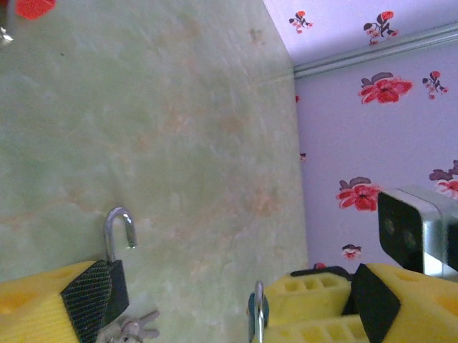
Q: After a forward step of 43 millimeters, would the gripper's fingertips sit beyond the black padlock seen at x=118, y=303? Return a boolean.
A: True
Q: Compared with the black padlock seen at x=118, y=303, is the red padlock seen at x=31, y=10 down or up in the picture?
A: up
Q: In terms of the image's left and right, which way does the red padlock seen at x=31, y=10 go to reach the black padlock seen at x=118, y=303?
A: right
